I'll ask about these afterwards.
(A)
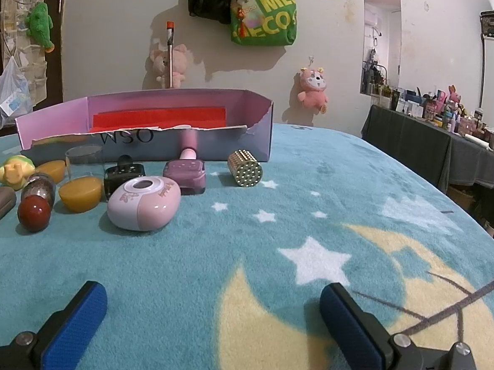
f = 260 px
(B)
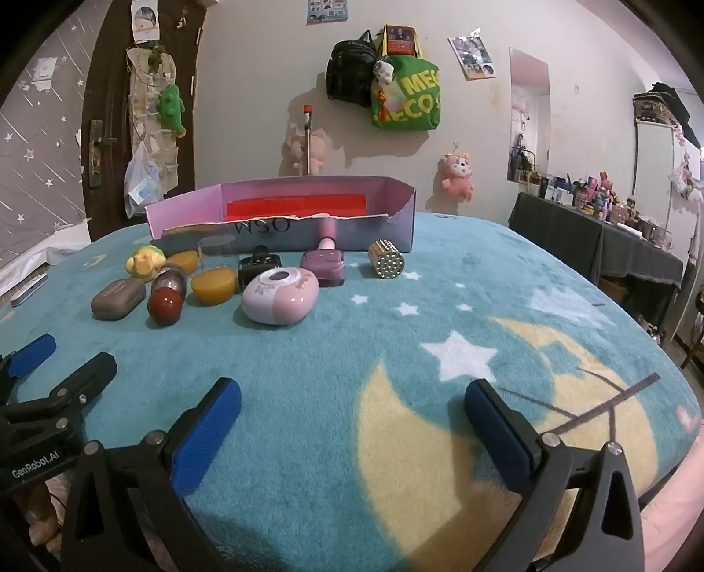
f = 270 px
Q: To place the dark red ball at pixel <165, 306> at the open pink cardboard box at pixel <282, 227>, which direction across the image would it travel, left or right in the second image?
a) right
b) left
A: a
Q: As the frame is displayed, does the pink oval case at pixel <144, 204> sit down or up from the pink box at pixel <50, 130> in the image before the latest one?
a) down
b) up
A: a
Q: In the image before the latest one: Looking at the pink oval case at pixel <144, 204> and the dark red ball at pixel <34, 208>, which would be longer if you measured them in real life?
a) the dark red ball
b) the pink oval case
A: b
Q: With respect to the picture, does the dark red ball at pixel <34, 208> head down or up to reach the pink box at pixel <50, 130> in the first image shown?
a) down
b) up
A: b
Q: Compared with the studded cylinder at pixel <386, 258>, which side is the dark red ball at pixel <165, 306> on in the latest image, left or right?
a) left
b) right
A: a
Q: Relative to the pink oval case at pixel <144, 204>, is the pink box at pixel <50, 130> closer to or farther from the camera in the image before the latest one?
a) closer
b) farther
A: b
